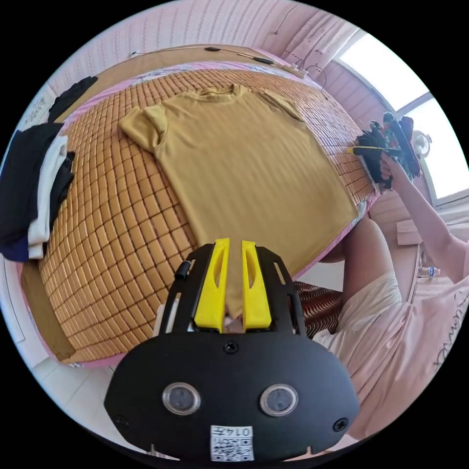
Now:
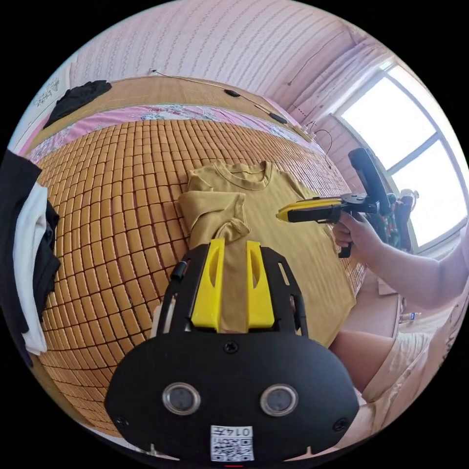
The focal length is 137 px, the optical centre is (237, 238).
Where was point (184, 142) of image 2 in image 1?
[164, 88]
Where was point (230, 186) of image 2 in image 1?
[197, 102]
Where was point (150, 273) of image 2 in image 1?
[131, 158]
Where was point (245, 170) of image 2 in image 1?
[212, 91]
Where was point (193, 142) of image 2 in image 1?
[171, 86]
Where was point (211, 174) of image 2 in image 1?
[181, 99]
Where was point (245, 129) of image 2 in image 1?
[220, 70]
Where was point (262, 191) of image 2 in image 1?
[228, 102]
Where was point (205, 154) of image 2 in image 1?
[180, 90]
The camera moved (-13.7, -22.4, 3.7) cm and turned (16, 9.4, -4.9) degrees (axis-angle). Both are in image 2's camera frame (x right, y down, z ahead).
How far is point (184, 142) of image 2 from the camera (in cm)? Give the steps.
Same point in image 1: (164, 88)
Lens distortion: too large to triangulate
Depth by eye ≈ 37.0 cm
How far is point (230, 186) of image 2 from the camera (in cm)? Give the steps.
Same point in image 1: (197, 102)
Lens distortion: too large to triangulate
Depth by eye ≈ 37.2 cm
